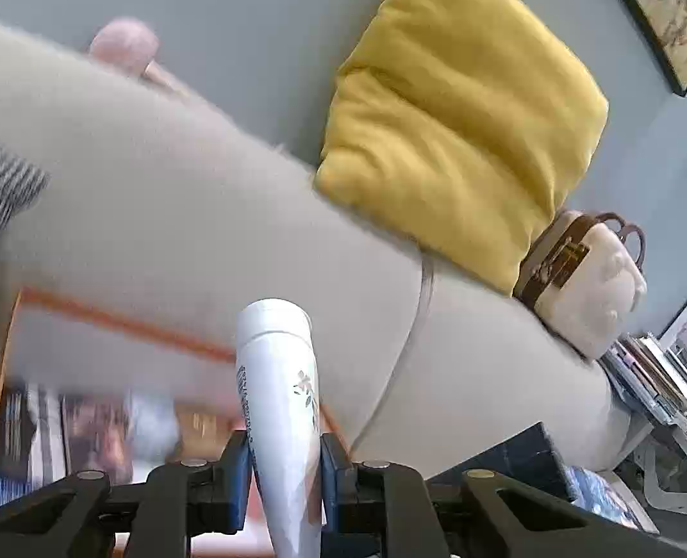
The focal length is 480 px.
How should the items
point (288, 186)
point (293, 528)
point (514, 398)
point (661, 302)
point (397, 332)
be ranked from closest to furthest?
point (293, 528)
point (288, 186)
point (397, 332)
point (514, 398)
point (661, 302)

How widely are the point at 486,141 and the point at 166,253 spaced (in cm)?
40.3

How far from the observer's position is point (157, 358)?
1.225 feet

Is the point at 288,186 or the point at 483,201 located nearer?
the point at 288,186

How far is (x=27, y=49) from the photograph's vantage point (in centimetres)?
31.0

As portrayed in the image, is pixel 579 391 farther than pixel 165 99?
Yes

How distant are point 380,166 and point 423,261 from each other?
0.143 m

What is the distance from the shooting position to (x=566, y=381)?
0.791 metres

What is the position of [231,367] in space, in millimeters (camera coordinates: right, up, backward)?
(-99, -79, -414)

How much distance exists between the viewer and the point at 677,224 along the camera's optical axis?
96.7 cm

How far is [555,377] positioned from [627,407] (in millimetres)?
385

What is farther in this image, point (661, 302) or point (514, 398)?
point (661, 302)

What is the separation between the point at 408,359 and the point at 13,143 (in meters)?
0.489

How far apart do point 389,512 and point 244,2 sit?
1.858ft

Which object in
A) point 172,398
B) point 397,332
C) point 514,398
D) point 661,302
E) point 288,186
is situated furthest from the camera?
point 661,302

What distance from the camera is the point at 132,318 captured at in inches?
15.42

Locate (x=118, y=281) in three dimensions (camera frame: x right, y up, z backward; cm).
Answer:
(-19.2, 0.0, -37.9)

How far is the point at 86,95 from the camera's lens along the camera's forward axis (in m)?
0.340

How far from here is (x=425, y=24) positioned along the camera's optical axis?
0.500 metres

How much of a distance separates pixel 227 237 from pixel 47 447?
24.3cm

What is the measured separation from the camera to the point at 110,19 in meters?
0.432

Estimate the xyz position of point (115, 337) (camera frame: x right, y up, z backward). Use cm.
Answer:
(-18.0, -4.5, -34.6)

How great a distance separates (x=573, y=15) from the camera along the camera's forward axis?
1.990ft
